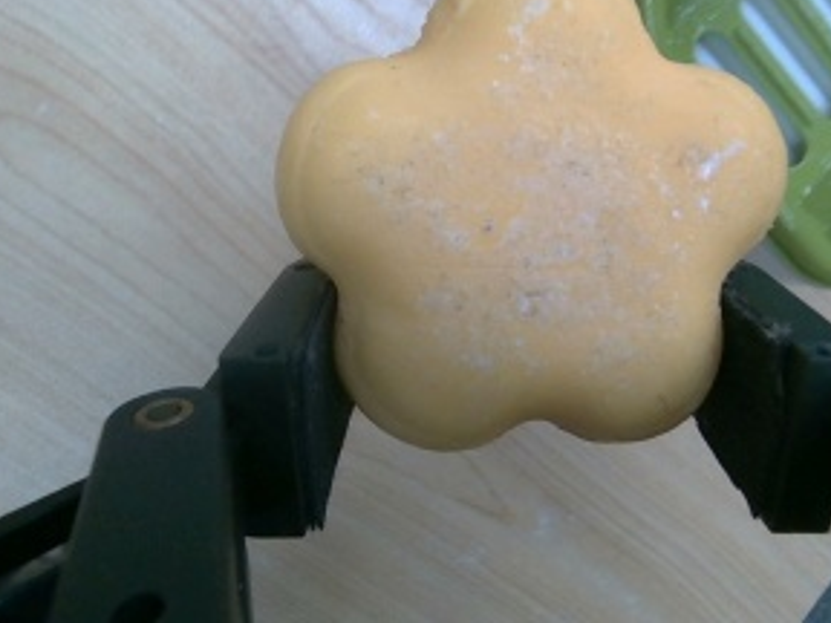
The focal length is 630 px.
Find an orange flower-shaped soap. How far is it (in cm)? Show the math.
Pixel: (532, 197)
Endpoints: (341, 368), (734, 80)
Size in the image = √((734 - 341)² + (368 - 80)²) = 487 px
Actual size ≈ 6.2 cm
Distance from the camera = focal length × actual size / size in the image = 630 × 6.2 / 487 = 8.0 cm
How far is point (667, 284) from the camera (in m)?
0.077
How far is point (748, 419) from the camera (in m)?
0.080
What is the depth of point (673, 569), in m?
0.180
